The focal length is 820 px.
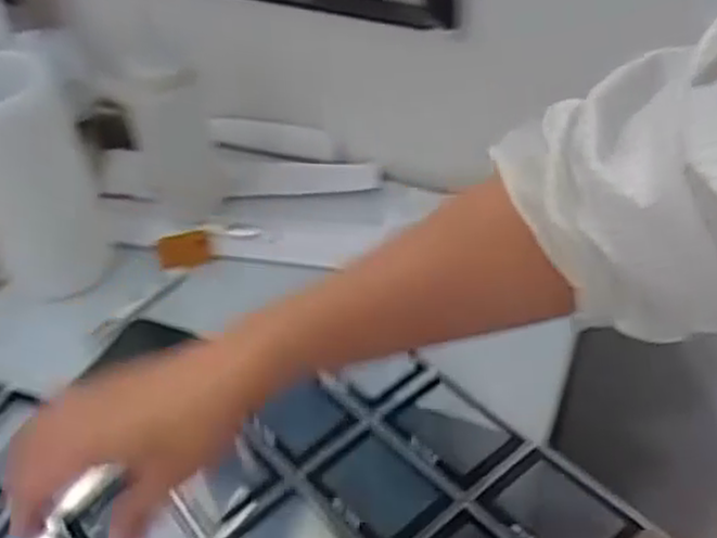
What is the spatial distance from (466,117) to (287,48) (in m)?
0.192

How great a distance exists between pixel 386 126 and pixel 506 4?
8.11 inches

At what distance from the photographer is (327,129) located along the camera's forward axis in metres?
0.863

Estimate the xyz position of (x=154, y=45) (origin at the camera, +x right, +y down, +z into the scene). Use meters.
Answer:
(-0.201, -0.221, 0.811)

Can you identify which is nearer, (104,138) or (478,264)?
(478,264)

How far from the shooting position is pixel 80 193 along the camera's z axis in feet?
2.593

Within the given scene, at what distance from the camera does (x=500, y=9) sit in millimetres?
673

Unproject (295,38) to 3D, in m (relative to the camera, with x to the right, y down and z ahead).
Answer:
(-0.061, -0.224, 0.796)

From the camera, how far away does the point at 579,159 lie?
15.20 inches

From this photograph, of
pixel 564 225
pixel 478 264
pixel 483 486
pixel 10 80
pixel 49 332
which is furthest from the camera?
pixel 49 332

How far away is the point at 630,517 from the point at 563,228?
24.1 cm

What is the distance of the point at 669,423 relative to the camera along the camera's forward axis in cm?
96.9

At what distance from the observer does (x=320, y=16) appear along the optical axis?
76.4 cm

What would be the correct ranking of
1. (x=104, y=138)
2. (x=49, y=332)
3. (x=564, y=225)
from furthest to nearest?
1. (x=104, y=138)
2. (x=49, y=332)
3. (x=564, y=225)

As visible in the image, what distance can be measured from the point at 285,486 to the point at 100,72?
0.563 metres

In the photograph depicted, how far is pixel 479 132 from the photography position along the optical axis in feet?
2.786

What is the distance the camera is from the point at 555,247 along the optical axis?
389mm

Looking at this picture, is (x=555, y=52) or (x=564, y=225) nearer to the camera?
(x=564, y=225)

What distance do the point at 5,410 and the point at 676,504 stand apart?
2.587 ft

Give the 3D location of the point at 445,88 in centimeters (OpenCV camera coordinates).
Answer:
(8.4, -17.4, 78.4)

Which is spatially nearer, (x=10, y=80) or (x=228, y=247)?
(x=10, y=80)

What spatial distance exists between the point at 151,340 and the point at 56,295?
0.115m

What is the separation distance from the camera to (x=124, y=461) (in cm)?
41.3
